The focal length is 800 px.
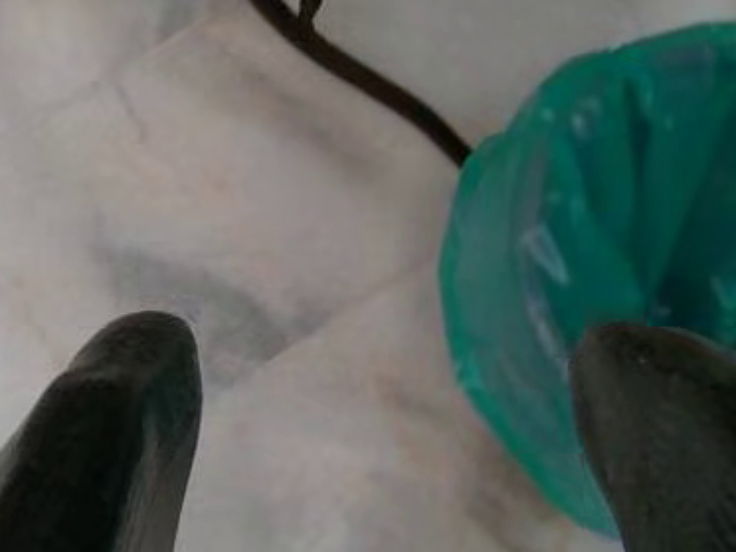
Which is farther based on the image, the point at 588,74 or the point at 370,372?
the point at 370,372

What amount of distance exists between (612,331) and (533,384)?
37.8 cm

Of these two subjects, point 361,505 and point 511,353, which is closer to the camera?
point 511,353

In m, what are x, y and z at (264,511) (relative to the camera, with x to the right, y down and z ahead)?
(-0.087, 0.197, 0.658)

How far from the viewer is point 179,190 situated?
2.377 ft

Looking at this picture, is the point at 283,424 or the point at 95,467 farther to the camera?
the point at 283,424

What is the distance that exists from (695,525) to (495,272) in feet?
1.34

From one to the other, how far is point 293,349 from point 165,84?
0.29m

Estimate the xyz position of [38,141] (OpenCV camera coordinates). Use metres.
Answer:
(-0.310, -0.127, 0.721)

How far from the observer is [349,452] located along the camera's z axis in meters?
0.68

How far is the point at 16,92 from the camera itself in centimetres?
73.3

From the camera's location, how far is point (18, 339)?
26.23 inches

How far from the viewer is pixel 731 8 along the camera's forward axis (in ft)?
2.93

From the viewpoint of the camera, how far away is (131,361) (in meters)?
0.08

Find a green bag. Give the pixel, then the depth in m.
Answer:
(703, 234), 0.585 m

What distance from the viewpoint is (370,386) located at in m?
0.70

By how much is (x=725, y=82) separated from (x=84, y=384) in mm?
516

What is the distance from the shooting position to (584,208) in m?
0.47
